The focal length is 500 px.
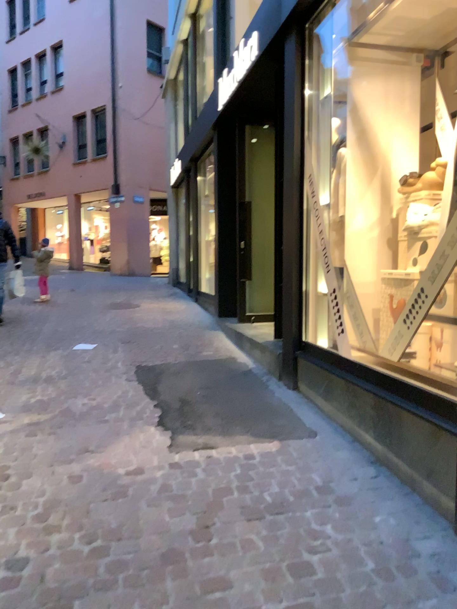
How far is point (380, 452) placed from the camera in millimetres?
2691

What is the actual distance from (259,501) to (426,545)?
72cm

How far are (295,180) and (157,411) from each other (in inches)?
79.4

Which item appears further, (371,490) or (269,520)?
(371,490)

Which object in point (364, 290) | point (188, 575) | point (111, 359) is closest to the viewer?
point (188, 575)

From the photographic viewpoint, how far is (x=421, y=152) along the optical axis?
412 cm

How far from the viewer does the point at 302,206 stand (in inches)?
155

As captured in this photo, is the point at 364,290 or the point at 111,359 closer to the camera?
the point at 364,290

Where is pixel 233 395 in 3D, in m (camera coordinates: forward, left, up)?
(3.81, -0.04, -0.73)

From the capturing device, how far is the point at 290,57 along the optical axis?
3.99 meters

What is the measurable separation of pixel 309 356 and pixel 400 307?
789mm

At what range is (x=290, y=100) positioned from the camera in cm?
398

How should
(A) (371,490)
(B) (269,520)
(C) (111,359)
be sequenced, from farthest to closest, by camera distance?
1. (C) (111,359)
2. (A) (371,490)
3. (B) (269,520)

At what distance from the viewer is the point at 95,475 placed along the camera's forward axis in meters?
2.62

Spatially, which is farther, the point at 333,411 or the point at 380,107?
the point at 380,107

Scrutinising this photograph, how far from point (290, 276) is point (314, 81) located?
1.53 metres

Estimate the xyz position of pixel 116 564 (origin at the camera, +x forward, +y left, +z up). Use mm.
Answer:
(1899, 418, -1003)

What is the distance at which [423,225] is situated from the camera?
3408 millimetres

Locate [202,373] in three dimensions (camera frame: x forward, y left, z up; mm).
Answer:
(4246, 212, -638)

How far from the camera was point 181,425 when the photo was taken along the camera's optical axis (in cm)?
324

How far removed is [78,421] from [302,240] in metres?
2.13

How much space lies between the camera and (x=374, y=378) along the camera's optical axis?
2.86 m

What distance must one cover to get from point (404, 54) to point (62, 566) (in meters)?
4.20
